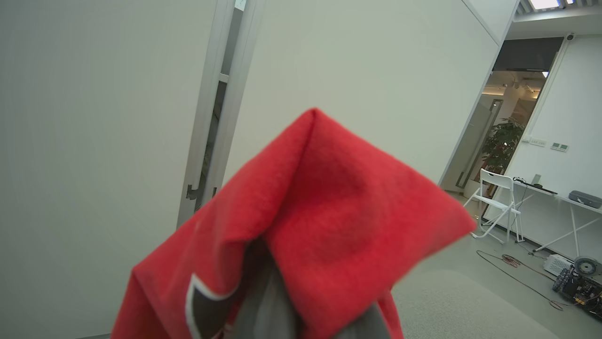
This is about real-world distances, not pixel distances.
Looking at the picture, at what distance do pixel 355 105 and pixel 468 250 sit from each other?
237.1 cm

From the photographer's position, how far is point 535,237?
274.4 centimetres

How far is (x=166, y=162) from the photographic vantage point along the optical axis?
0.489m

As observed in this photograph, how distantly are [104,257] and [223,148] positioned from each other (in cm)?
35.3

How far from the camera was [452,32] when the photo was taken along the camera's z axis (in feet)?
2.629

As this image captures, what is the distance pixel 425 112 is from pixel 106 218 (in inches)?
40.24

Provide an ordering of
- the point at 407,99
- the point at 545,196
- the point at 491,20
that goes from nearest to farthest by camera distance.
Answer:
the point at 407,99
the point at 491,20
the point at 545,196

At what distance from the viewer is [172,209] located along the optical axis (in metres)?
0.526

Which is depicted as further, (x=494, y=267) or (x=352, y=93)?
(x=494, y=267)

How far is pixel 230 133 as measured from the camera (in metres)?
0.533

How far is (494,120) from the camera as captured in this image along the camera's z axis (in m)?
3.791

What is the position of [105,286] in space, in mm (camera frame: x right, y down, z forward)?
(-450, 272, 509)

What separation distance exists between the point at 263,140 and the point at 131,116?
275 millimetres

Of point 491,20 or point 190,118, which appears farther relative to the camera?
point 491,20

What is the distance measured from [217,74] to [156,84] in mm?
117

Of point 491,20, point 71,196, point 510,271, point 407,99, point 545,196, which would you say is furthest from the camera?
point 545,196

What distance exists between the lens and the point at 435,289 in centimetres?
67.3

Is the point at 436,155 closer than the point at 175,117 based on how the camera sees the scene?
No

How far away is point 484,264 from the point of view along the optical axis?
2.018 meters

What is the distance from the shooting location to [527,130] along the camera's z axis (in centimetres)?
285.5

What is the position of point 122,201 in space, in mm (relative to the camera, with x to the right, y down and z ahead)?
(-372, 68, 472)

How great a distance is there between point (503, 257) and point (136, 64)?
323.1cm

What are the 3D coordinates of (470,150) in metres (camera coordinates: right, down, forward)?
(3.009, -0.314, 4.011)
